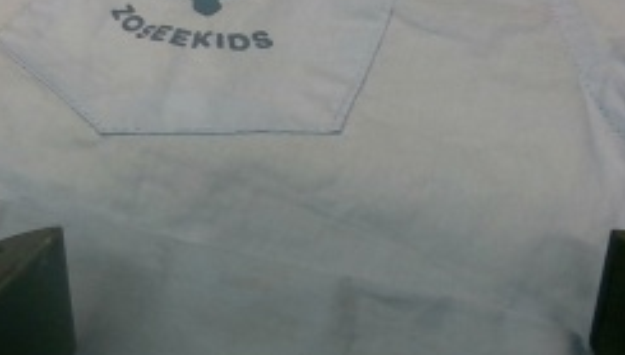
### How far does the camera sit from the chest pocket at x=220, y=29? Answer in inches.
The distance from the camera to the chest pocket at x=220, y=29 is 5.2 in.

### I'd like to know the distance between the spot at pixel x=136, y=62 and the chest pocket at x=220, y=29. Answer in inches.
A string stretched from the spot at pixel x=136, y=62 to the chest pocket at x=220, y=29 would measure 0.8 in.

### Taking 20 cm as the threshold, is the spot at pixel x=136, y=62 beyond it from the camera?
no

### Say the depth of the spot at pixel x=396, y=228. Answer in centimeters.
The camera is separated from the spot at pixel x=396, y=228 by 10.7 cm.

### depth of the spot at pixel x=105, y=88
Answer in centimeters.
In camera coordinates, the spot at pixel x=105, y=88 has a depth of 12.2 cm.

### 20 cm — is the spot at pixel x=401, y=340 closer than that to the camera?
yes

